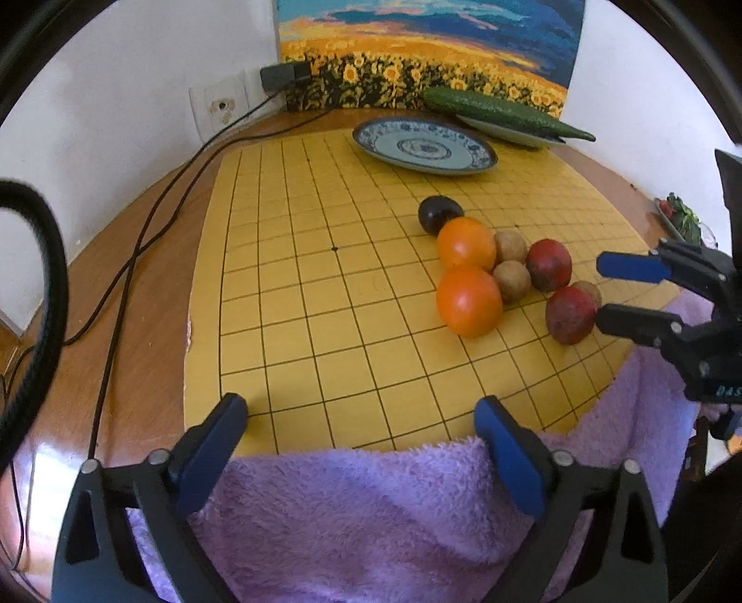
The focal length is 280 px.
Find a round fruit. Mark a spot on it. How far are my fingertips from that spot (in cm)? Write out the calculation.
Where the fingertips would meet: pixel (357, 389), depth ≈ 13.1 cm
Round fruit: pixel (467, 296), depth ≈ 11.6 cm
Forward = object depth - fingertip depth = 11.6 - 13.1 = -1.5 cm
Right of the fingertips ≈ 4.8 cm
Down from the fingertips ≈ -4.3 cm
Straight-line distance = √(forward² + right² + down²) = √((-1.5)² + 4.8² + (-4.3)²) = 6.6 cm
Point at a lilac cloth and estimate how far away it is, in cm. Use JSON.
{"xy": [356, 526], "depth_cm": 8.3}
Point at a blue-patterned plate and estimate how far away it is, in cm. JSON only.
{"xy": [423, 145], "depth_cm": 25.7}
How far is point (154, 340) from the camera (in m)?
0.14
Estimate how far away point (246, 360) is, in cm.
12.9
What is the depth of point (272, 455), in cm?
9.9
